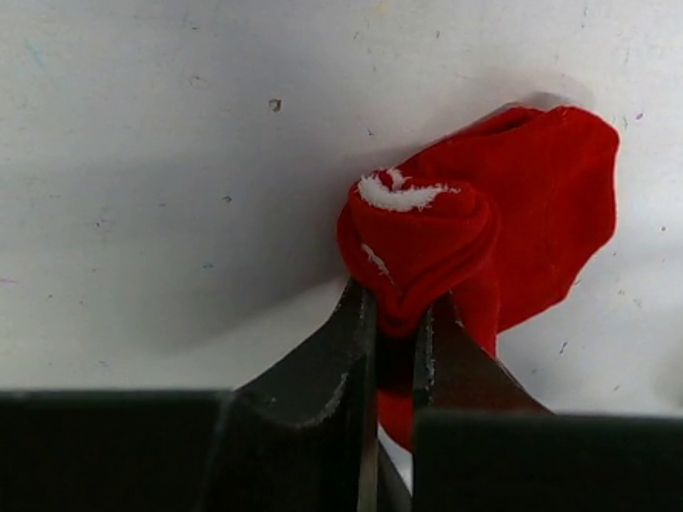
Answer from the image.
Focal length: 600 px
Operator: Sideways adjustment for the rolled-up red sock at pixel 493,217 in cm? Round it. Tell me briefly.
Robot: Best guess: 2 centimetres to the right.
